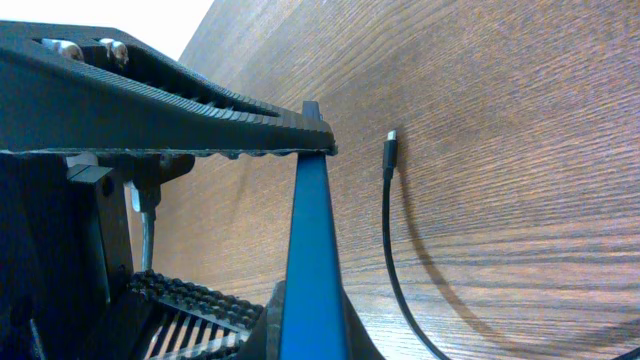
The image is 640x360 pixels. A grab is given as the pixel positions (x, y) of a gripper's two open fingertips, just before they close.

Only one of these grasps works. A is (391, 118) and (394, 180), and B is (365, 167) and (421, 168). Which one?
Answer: B

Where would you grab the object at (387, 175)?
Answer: [[371, 176], [411, 176]]

